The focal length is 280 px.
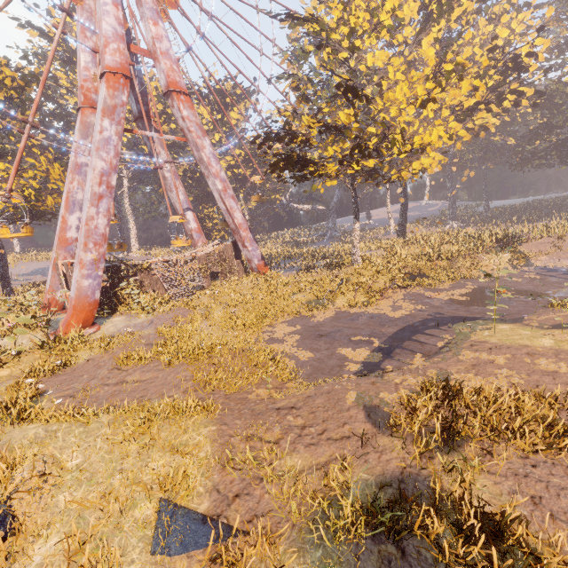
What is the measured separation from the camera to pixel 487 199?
5603 centimetres

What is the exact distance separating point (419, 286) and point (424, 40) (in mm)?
25723

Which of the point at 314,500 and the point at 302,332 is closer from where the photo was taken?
the point at 314,500

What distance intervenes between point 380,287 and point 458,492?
15499 millimetres

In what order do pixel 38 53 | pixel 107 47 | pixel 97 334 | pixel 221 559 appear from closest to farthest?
pixel 221 559, pixel 97 334, pixel 107 47, pixel 38 53

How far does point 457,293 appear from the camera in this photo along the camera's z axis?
56.9 ft

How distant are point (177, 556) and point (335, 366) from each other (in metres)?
6.97

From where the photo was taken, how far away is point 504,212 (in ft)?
173

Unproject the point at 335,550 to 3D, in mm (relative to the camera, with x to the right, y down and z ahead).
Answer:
(733, 3764, 4008)

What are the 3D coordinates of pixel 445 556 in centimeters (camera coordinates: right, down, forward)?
(215, 363, 379)

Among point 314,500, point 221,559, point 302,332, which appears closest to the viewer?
point 221,559

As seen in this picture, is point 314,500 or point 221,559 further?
point 314,500

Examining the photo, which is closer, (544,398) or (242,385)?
(544,398)

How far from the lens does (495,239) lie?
2609 centimetres

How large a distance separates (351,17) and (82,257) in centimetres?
2024

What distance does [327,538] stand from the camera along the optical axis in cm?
418

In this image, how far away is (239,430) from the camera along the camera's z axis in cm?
659

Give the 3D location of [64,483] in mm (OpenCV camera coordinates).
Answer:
(-4236, 3842, 5477)

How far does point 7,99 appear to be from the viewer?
23.5m

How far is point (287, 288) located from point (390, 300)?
24.9 feet

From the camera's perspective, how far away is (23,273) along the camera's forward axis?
37.0 metres

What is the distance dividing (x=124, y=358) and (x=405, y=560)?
10579 millimetres

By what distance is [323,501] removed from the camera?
183 inches
